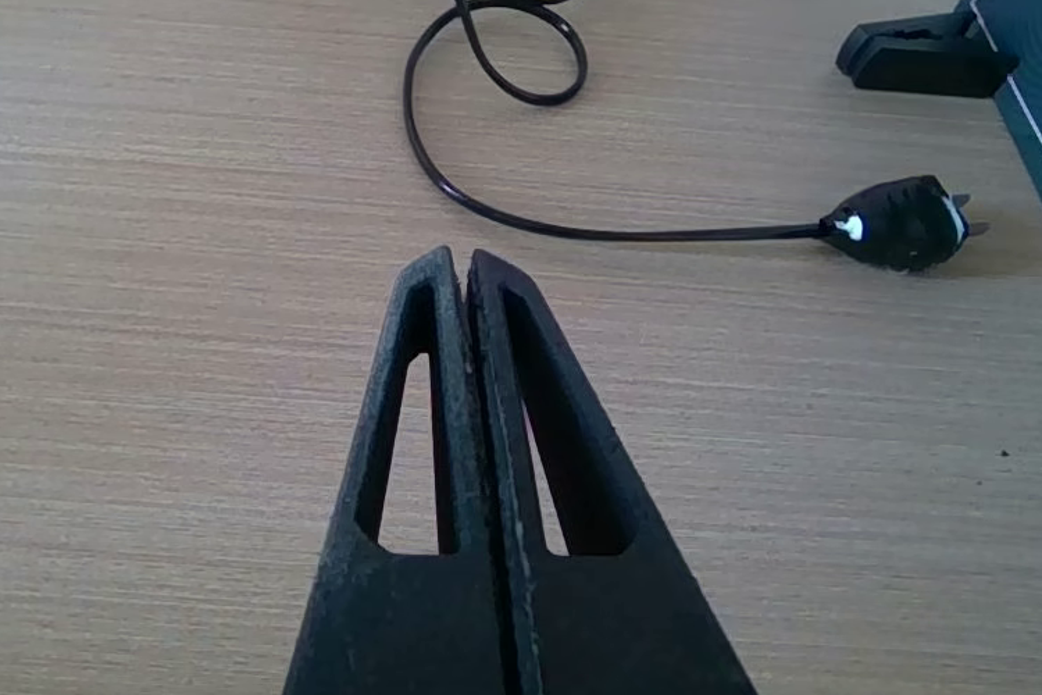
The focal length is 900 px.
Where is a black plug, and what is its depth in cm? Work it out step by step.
Pixel: (899, 225)
Edge pixels: (883, 183), (918, 270)
Size in pixels = sqrt((918 - 883)^2 + (270 - 183)^2) = 94 px
True size ≈ 3.1 cm
Depth = focal length * true size / size in pixels = 900 * 3.1 / 94 = 29.7 cm
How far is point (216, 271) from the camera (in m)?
0.287
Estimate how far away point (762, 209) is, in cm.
31.5
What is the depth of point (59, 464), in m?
0.248
